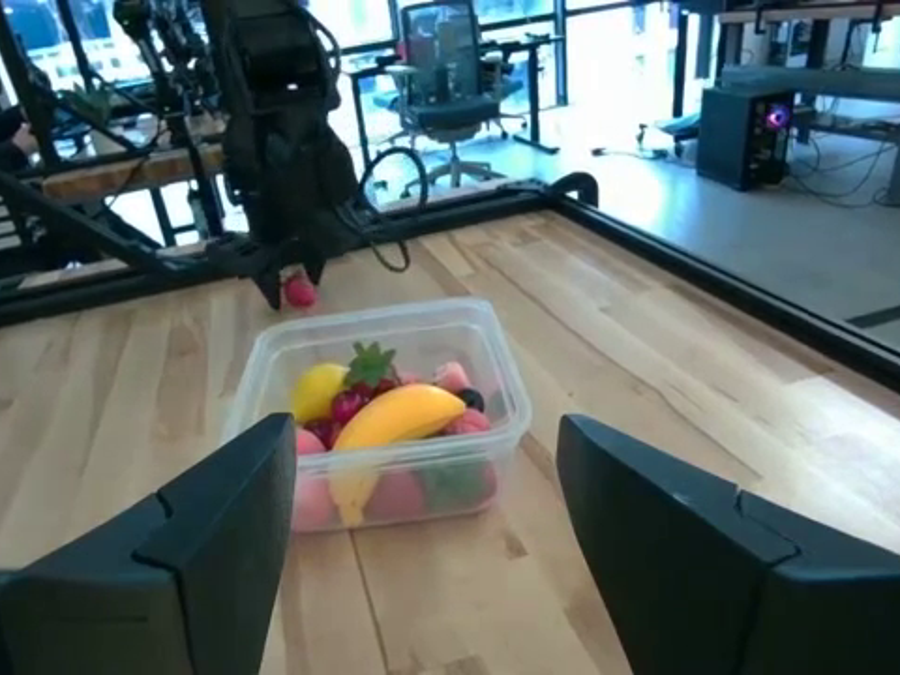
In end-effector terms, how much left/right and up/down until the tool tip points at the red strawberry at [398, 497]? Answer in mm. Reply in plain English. In the plane normal to the approach direction, the tool must move to align with the red strawberry at [398, 497] by 4 millimetres to the left and 141 millimetres down.
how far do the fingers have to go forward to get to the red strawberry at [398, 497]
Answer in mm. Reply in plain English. Moving straight along its axis, the tool tip reaches the level of the red strawberry at [398, 497] after 183 millimetres.
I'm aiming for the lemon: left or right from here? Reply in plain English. With respect to the fingers, the lemon is located on the left.
